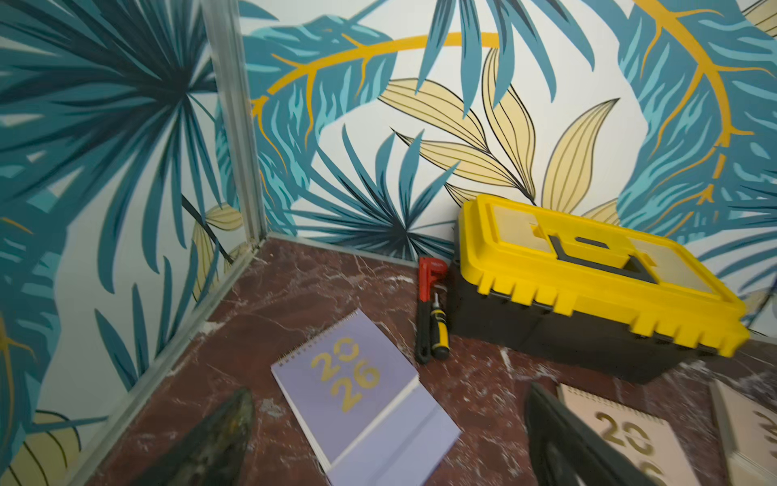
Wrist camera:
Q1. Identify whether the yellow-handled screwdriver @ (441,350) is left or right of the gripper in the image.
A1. Right.

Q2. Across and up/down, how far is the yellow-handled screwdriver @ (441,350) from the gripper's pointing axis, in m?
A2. 0.080 m right / 0.228 m down.

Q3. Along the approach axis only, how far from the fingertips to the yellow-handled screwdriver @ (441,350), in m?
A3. 0.230 m.

